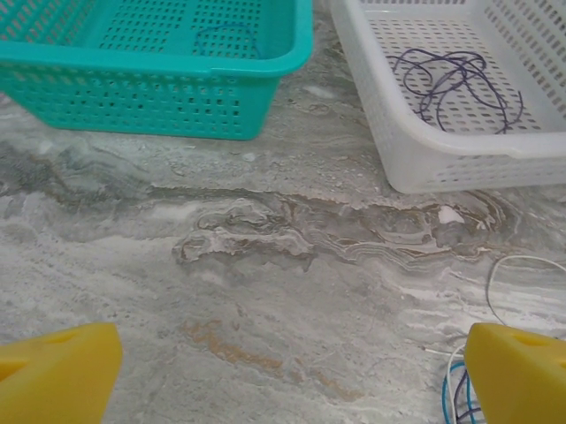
Prompt: Tell me how far into the scene the white basket at (442, 163) sits, measured from the camera. Answer in inches. Roughly is fine.
Response: about 9 inches

Prompt: Depth to the teal basket at (159, 97), please. Answer in inches. Roughly is fine.
Response: about 10 inches

Prompt: Straight-line distance, the spot at (270, 17) to the teal basket at (159, 97) in inches? Roughly is fine.
Response: about 9 inches

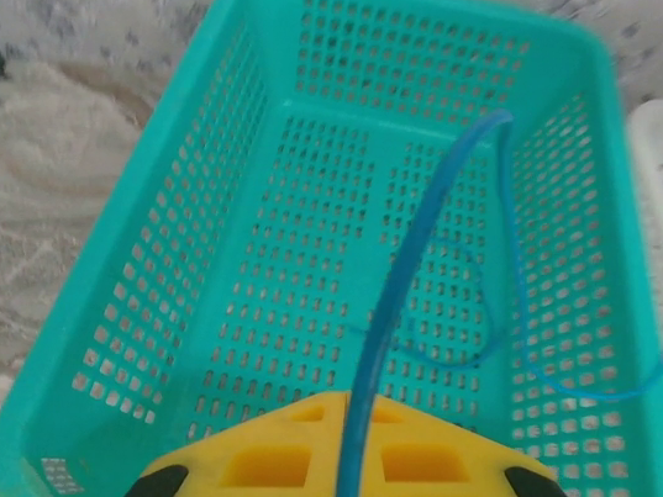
Prompt: Tell me how far into the scene the teal basket at (246, 75) sits, measured from the camera. Answer in inches. Roughly is fine.
Response: about 13 inches

Prompt: Depth to the spot at (324, 215), please. Answer in inches. Roughly is fine.
Response: about 14 inches

Prompt: Straight-line distance, the teal basket at (246, 75) to the spot at (324, 215) in inches? Roughly is fine.
Response: about 4 inches

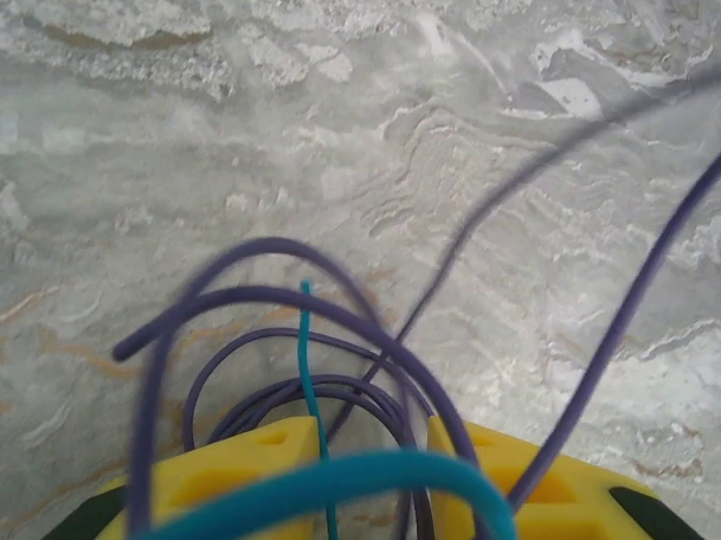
Prompt: Tell me how far into the scene the spot at (626, 161) sits, measured from the camera. Answer in inches. Roughly is fine.
Response: about 7 inches

Prompt: Depth to the spot at (297, 265), please. Answer in inches. Roughly is fine.
Response: about 4 inches

Prompt: Straight-line distance, the spot at (193, 29) to the spot at (117, 296) in inches? Roughly is fine.
Response: about 3 inches

